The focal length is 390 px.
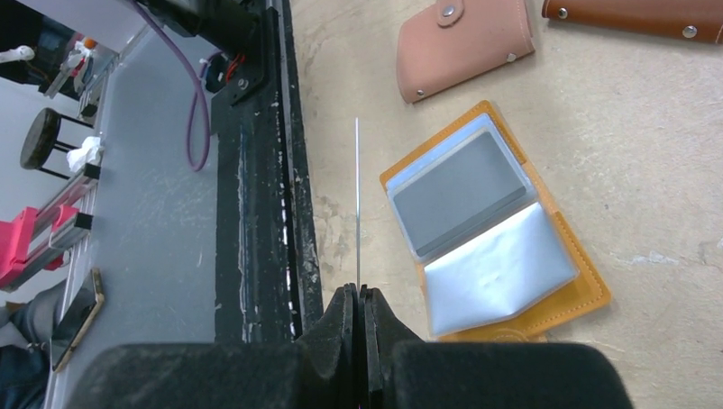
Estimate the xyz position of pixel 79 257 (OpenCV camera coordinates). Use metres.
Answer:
(-0.530, 0.099, 0.732)

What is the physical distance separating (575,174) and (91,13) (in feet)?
3.663

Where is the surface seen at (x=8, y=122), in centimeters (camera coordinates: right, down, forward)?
(-231.1, -54.0, 256.4)

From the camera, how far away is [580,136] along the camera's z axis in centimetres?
24.3

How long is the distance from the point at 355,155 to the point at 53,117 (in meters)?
2.376

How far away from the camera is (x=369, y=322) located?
10.1 cm

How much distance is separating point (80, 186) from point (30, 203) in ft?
7.310

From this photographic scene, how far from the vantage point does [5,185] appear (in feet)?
7.873

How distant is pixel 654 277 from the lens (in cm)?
20.1

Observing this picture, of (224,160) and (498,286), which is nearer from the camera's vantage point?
(498,286)

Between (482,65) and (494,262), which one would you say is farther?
(482,65)

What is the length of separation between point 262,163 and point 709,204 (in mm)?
386

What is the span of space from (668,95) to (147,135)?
0.718 m

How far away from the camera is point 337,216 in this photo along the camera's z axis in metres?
0.355

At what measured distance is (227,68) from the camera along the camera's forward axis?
0.541 metres

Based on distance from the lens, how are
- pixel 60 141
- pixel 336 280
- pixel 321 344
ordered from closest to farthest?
pixel 321 344
pixel 336 280
pixel 60 141

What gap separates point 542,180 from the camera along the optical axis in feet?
0.820

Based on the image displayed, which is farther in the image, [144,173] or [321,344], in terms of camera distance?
[144,173]

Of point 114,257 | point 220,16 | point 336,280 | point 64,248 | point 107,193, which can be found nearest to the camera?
point 336,280

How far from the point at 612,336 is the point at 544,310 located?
3.5 centimetres

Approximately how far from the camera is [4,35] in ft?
4.791

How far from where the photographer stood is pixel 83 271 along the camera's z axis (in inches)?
27.25

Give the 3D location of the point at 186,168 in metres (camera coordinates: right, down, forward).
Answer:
(-0.247, -0.050, 0.553)
